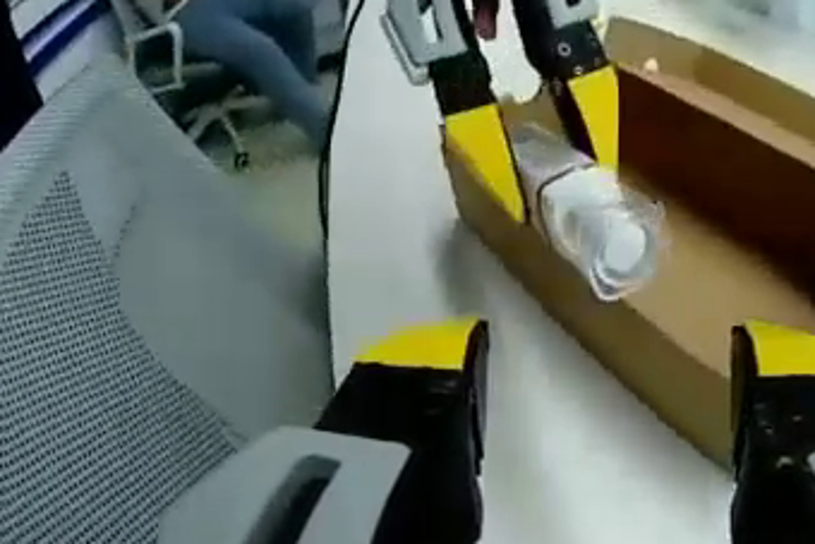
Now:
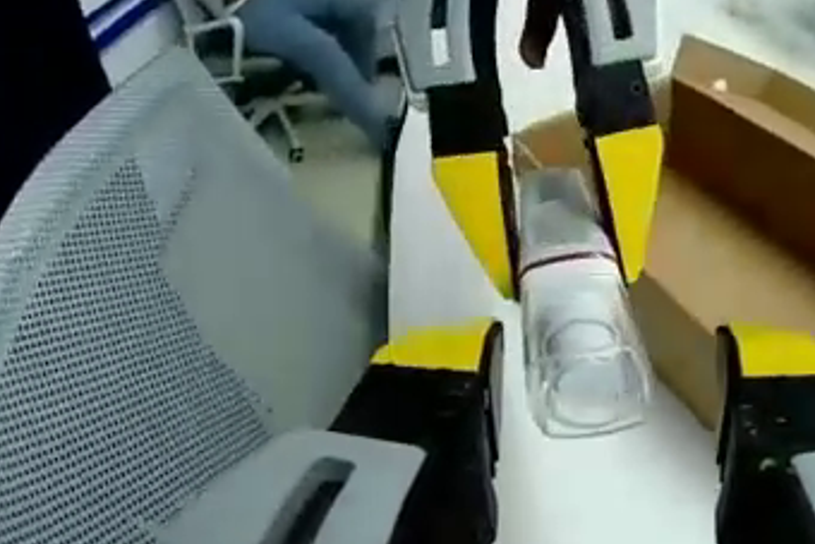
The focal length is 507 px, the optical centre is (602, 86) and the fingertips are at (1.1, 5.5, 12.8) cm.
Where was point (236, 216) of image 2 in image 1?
[176, 227]
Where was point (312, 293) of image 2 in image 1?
[259, 302]
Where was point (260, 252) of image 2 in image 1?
[203, 263]
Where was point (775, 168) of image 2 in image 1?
[709, 146]
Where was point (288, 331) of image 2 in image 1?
[238, 343]
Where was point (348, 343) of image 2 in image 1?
[300, 354]
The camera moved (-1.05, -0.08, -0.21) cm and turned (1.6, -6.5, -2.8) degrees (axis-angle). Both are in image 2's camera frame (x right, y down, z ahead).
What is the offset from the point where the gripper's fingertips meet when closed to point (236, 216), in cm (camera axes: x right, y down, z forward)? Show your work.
Match in image 1: (176, 227)
Lens distortion: too large to triangulate
Depth by eye: about 23.8 cm
Right of the camera: about -21.9 cm
Down from the camera: about 7.8 cm
From the fingertips = (right, down, depth) - fingertips = (-21.9, 7.8, 23.8) - (1.1, 5.5, 12.8) = (-23.0, 2.3, 11.0) cm
Between the fingers? no
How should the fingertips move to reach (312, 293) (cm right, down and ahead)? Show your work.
Match in image 1: (259, 302)
Lens distortion: too large to triangulate
Depth by eye: about 27.2 cm
Right of the camera: about -18.9 cm
Down from the camera: about 13.5 cm
From the fingertips = (right, down, depth) - fingertips = (-18.9, 13.5, 27.2) - (1.1, 5.5, 12.8) = (-20.0, 8.0, 14.4) cm
Between the fingers? no
